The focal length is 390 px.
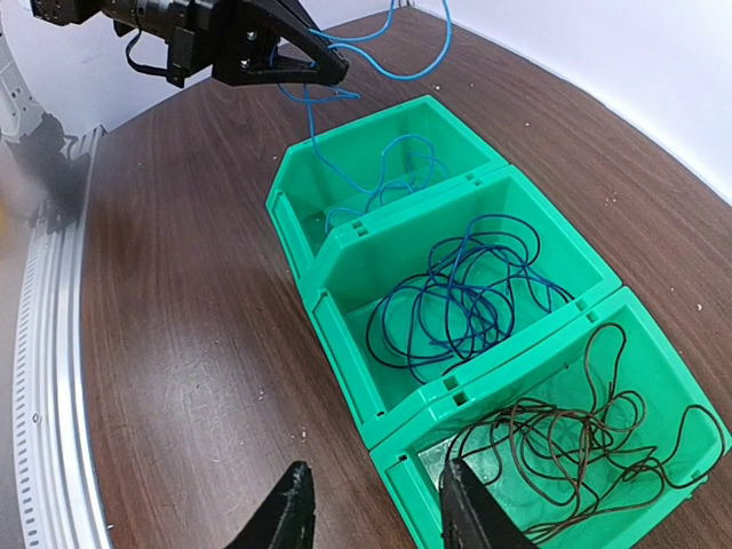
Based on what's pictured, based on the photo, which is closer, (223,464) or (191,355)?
(223,464)

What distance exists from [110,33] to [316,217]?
1.988 ft

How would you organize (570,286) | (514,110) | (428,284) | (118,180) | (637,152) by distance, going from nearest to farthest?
(570,286) < (428,284) < (637,152) < (514,110) < (118,180)

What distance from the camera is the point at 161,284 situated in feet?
1.176

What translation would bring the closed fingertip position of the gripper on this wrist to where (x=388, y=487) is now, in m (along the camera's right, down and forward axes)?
(0.008, 0.071, 0.109)

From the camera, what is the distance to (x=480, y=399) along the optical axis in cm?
18.1

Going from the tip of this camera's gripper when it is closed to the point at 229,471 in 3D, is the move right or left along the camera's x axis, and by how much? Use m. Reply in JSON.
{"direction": "left", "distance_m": 0.107}

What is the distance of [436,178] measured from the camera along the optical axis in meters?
0.378

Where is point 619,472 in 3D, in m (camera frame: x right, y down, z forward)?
(0.169, 0.137, 0.203)

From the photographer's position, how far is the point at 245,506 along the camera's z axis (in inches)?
9.16

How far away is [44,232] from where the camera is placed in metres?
0.458

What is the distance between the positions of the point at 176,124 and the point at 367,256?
1.600ft

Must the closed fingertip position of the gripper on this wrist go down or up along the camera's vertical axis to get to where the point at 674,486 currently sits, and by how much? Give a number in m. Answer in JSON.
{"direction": "down", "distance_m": 0.057}

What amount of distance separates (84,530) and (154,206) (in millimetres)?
375

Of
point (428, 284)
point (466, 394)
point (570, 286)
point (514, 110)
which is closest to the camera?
point (466, 394)

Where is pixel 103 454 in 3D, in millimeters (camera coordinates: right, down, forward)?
(-238, 163, 261)

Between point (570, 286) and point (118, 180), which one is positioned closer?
point (570, 286)

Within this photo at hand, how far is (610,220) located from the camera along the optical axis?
32.3cm

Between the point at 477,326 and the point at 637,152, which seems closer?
the point at 477,326

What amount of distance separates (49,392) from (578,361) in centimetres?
50.3

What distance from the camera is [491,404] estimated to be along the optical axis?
20.5 cm

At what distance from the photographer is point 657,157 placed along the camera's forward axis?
0.362 metres

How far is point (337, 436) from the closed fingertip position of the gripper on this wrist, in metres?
0.176

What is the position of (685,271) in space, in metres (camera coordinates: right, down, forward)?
(0.292, 0.000, 0.279)

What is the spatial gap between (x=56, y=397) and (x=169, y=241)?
0.216 metres

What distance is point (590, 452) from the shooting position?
8.39 inches

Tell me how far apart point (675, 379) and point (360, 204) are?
0.304 m
